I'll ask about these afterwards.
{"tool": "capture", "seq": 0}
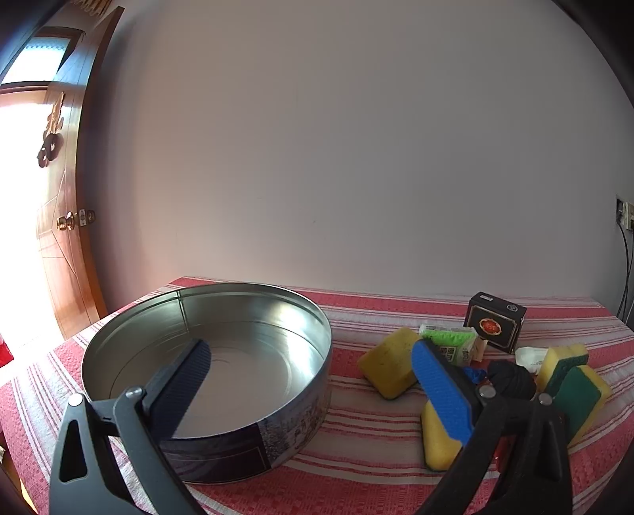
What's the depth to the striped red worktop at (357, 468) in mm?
135

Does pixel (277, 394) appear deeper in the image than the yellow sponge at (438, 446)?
yes

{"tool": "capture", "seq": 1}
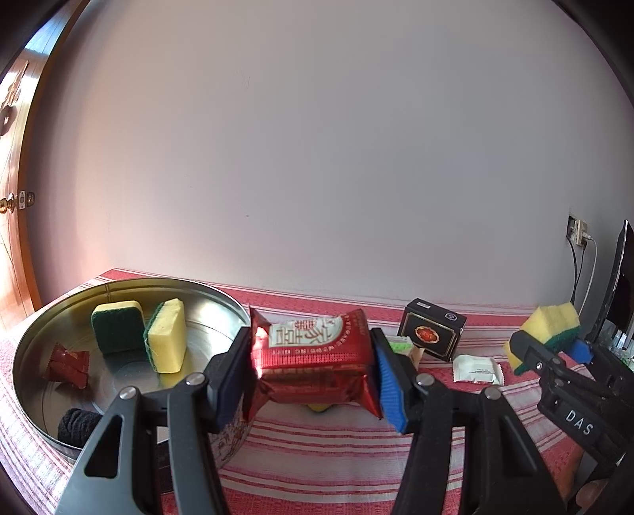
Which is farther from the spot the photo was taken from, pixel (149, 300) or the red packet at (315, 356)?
pixel (149, 300)

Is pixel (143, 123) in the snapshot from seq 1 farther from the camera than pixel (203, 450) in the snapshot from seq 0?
yes

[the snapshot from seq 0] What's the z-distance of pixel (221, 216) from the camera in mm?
500

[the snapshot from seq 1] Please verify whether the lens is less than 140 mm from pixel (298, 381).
yes

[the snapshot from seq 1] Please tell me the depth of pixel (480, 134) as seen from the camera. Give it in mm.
355

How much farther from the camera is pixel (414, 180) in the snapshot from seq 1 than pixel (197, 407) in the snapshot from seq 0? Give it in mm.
204

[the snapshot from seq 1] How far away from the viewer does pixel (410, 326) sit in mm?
310

